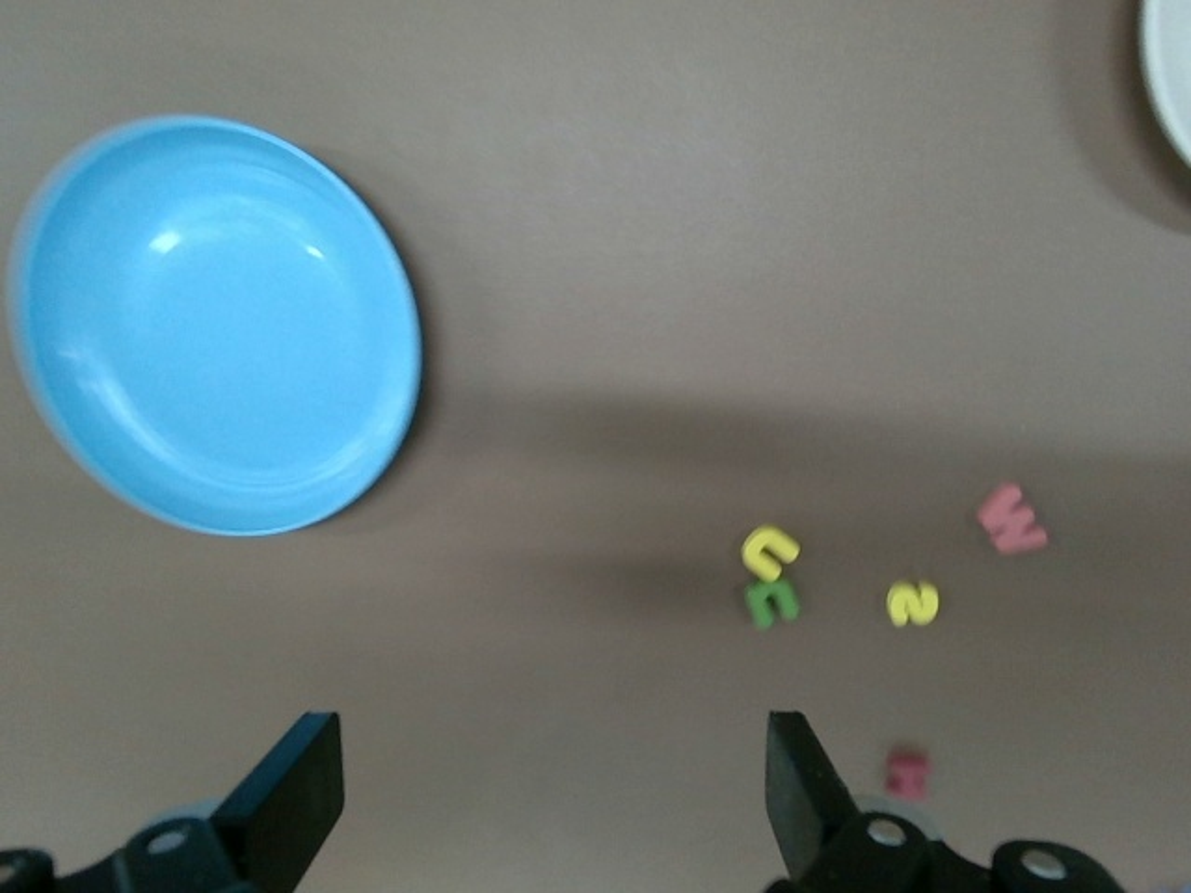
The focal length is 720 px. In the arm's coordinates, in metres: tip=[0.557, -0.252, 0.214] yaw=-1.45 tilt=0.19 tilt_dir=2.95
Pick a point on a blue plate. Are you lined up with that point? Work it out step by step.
Blue plate: at (213, 315)
Going straight down, the gripper lands at: (605, 465)
Error right in the picture ~ -0.194 m
Error up in the picture ~ 0.080 m
Picture right, in the arm's axes = (cos(yaw), sin(yaw)) = (cos(-1.45), sin(-1.45)) = (0.121, -0.993)
Picture up, in the arm's axes = (-sin(yaw), cos(yaw)) = (0.993, 0.121)
Move = error right * picture right + error up * picture up = -0.194 * (0.121, -0.993) + 0.080 * (0.993, 0.121) = (0.056, 0.202) m
Goal = tip + move = (0.557, -0.252) + (0.056, 0.202) = (0.613, -0.050) m
Length of the move = sqrt(0.056**2 + 0.202**2) = 0.210 m
Lined up (within 0.02 m)? 0.210 >= 0.02, so no
